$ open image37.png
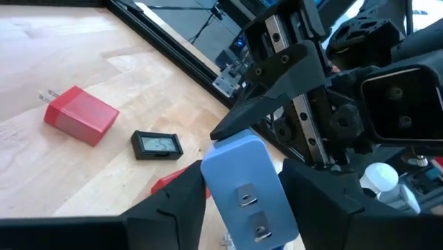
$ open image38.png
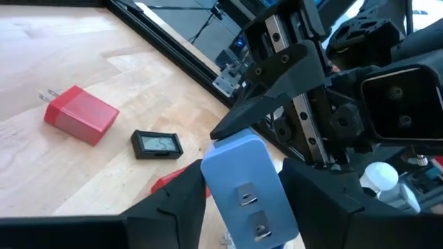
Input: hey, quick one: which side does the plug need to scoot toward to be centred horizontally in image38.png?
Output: Right
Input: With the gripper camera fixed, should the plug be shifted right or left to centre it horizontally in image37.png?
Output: Right
